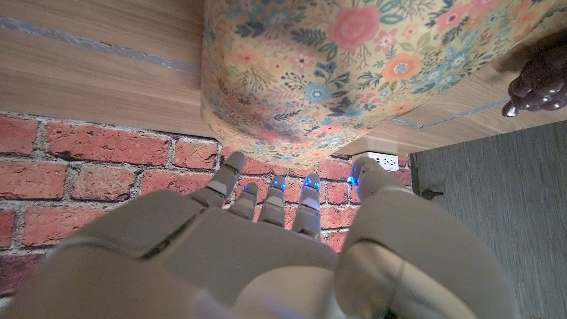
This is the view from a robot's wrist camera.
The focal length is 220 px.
Please tell me whether the spot at <457, 200> or the spot at <184, 86> is farther from the camera.
Answer: the spot at <457, 200>
Please report the distance between the lens and the spot at <171, 178>.
Answer: about 47.6 cm
Is the spot at <476, 201> at a shallower depth than the spot at <174, 162>?
Answer: no
Estimate how far from the lens the spot at <56, 121> is.
Answer: about 40.8 cm
Range to the spot at <507, 258>?
Answer: about 125.0 cm
Estimate the real-world distance between the spot at <56, 121> and the spot at <174, 162>.
Answer: about 19.3 cm
